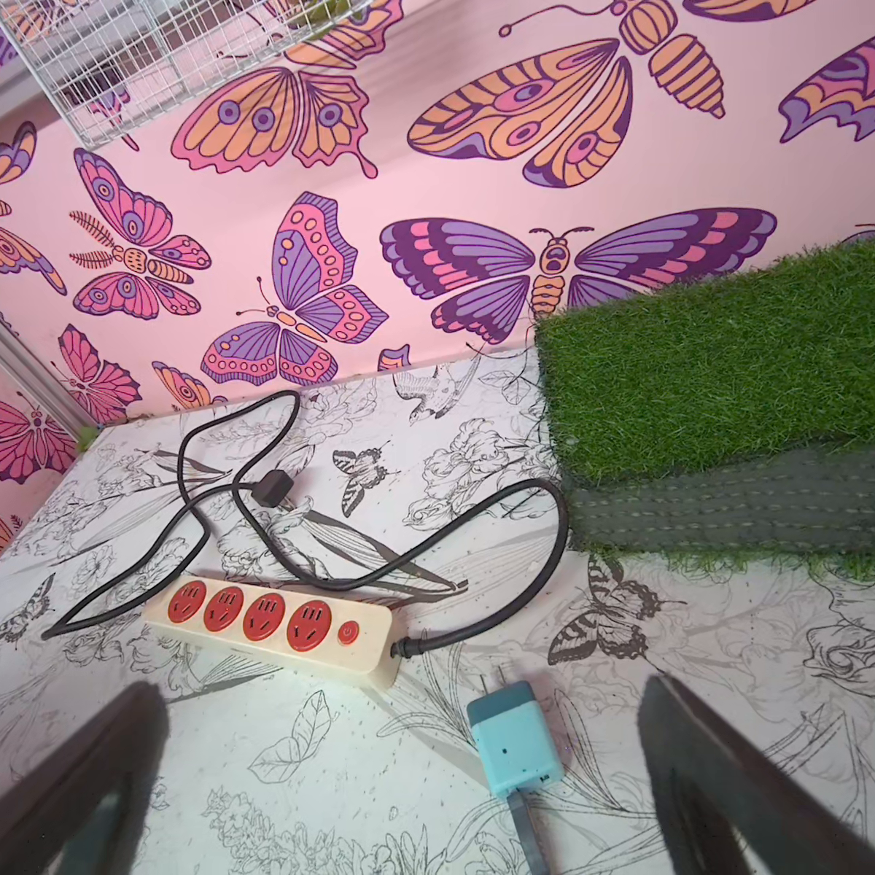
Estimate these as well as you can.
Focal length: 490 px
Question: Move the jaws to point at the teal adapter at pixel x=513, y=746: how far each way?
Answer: 6.1 cm to the right, 18.0 cm down

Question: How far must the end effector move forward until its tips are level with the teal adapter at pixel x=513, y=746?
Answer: 10.8 cm

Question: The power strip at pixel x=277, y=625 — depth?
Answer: 37.8 cm

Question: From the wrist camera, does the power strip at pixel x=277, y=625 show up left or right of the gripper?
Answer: Left

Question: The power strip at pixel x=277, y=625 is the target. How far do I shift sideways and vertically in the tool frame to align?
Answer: 9.7 cm to the left, 20.7 cm down

